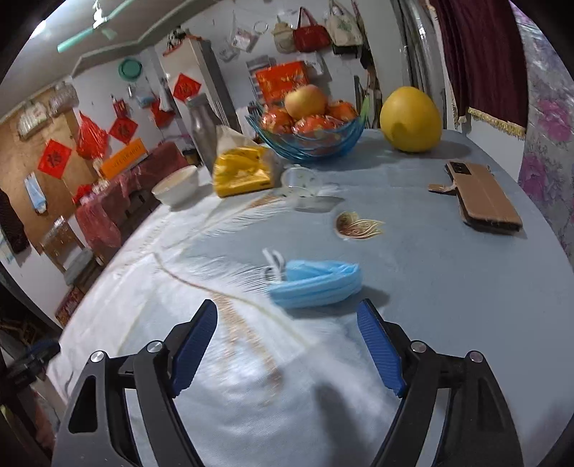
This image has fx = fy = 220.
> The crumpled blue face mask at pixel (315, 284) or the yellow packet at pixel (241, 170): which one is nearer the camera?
The closer one is the crumpled blue face mask.
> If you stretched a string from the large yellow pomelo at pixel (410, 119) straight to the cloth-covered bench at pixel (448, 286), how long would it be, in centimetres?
28.5 cm
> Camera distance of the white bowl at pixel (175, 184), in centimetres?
Its depth is about 40.3 cm.
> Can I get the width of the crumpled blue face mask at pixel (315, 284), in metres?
About 0.036 m across.
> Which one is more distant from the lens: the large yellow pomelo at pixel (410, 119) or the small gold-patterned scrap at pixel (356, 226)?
The large yellow pomelo sits farther back.
